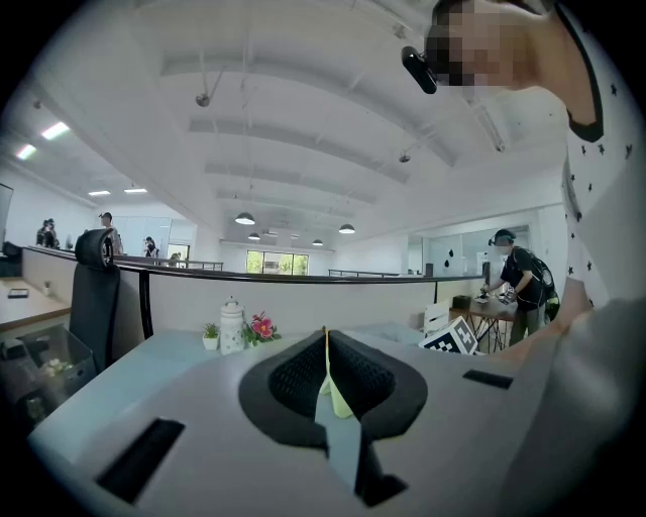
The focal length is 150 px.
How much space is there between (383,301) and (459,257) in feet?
15.98

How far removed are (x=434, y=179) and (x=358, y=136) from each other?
7.442 ft

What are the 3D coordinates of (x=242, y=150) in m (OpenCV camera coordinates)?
(-1.889, -2.432, 2.867)

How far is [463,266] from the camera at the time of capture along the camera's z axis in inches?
144.78

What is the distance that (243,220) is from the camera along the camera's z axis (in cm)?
352.5

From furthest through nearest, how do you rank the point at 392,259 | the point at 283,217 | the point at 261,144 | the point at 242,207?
the point at 283,217
the point at 242,207
the point at 392,259
the point at 261,144

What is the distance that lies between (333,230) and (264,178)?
4.20 meters

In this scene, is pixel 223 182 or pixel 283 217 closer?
pixel 223 182

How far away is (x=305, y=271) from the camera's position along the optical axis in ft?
22.10

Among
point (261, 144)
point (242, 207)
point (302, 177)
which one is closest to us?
point (261, 144)

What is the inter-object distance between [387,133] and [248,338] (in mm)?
3627

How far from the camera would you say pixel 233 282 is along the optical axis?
1.851 ft

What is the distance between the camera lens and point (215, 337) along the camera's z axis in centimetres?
41.4

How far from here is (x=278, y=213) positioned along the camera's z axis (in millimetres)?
5986

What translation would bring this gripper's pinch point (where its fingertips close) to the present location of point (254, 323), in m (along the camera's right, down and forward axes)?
(-0.219, 0.152, 0.307)

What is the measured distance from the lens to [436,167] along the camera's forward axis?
2.95 meters

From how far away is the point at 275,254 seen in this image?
6.37 meters

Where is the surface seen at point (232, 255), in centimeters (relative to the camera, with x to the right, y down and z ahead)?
(-396.8, 0.1, 601.2)

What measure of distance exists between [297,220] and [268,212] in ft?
4.20

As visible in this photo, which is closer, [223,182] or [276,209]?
[223,182]

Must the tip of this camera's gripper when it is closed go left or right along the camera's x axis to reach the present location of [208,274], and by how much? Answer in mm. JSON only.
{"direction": "left", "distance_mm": 498}

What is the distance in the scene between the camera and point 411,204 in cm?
391.8

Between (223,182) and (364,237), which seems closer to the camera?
(223,182)

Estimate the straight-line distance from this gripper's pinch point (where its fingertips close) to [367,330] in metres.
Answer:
0.72

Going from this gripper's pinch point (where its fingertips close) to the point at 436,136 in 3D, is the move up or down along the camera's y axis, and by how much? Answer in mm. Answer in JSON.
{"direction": "up", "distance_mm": 2308}

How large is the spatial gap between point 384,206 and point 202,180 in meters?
5.83

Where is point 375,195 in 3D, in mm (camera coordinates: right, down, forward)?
(1775, -2094, 4911)
